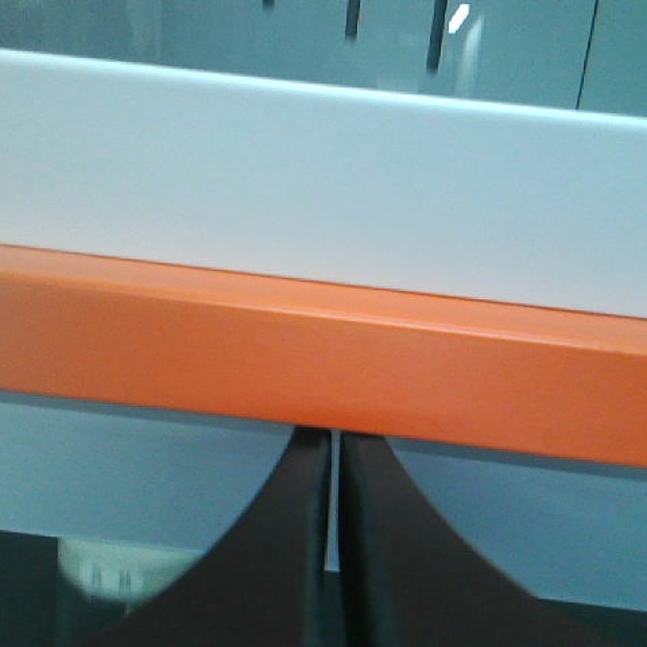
the bar seen at [336, 356] from fingertips, gripper axes	left by 0.000 meters / up by 0.023 meters / back by 0.002 meters
